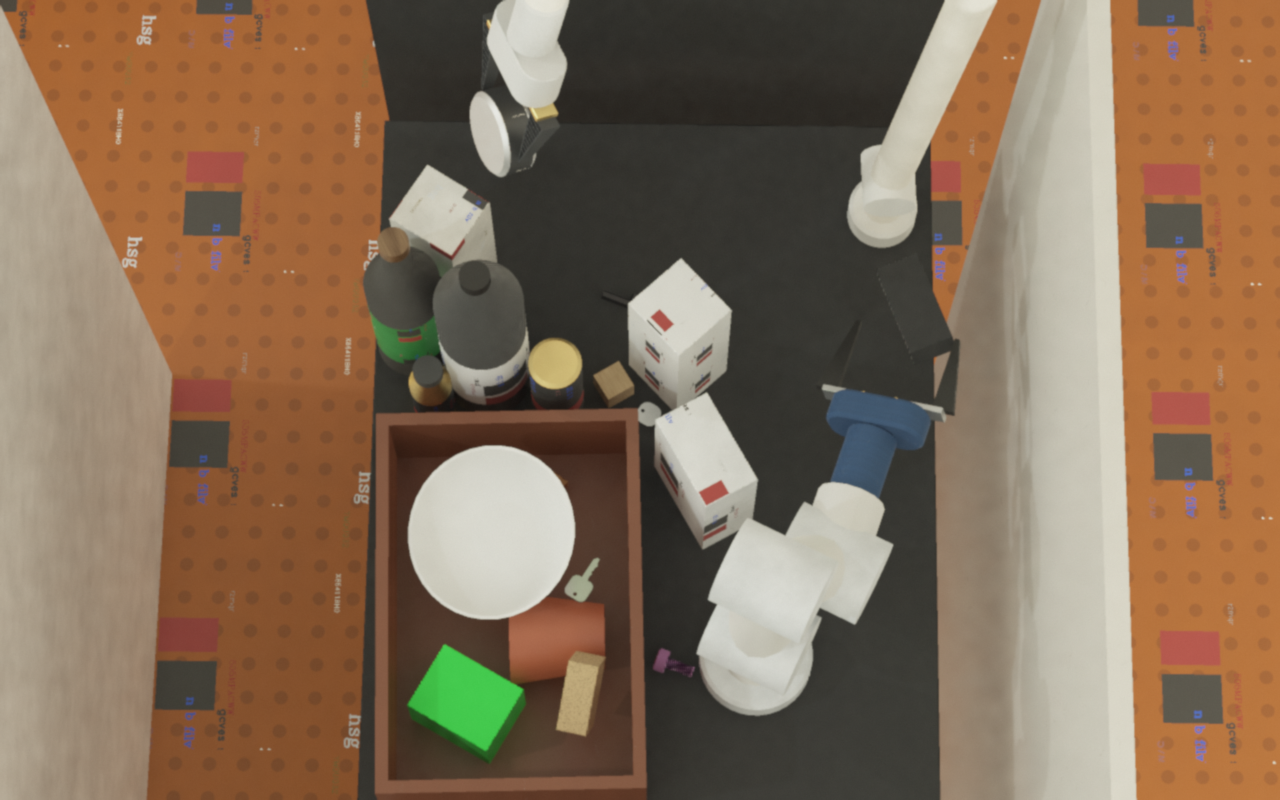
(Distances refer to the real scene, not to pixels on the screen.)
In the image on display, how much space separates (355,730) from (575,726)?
1097 millimetres

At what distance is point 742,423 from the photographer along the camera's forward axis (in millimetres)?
3259

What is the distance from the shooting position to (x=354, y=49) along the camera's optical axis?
4401 millimetres

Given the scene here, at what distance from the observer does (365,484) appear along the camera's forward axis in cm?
421.6

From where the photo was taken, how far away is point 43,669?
3381 millimetres

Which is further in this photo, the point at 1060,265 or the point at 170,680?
the point at 170,680

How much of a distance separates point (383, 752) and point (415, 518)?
239 millimetres

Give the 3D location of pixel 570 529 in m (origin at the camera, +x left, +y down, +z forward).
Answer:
(0.068, 0.127, 3.090)

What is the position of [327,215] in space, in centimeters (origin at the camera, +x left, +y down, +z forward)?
(42.8, -25.3, 432.9)

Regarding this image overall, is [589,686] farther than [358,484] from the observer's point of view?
No

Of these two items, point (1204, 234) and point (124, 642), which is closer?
point (124, 642)

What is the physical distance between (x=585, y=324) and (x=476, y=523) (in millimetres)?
267

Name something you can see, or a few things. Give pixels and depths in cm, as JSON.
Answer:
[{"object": "box", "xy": [581, 693], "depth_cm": 306.5}]

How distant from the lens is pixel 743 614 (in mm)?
2915

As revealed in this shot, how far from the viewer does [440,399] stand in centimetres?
317.0

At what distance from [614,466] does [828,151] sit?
1.361 feet

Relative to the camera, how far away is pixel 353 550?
418.9 cm

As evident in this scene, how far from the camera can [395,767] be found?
313.3 centimetres
